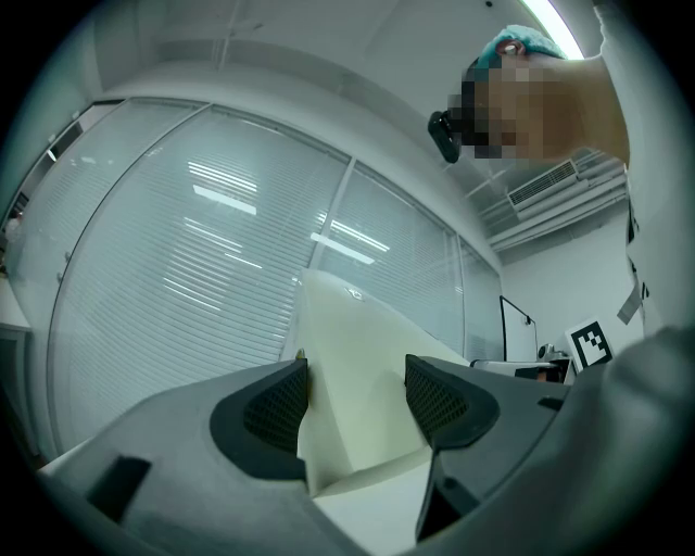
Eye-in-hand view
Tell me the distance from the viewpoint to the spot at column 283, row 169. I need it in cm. 70.3 cm
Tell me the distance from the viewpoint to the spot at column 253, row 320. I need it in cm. 48.9 cm
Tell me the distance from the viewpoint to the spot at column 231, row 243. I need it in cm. 51.6 cm
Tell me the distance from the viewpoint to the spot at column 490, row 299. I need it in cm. 137.6 cm
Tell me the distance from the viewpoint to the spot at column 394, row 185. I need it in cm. 105.4 cm
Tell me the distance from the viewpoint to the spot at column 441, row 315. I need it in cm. 91.8 cm
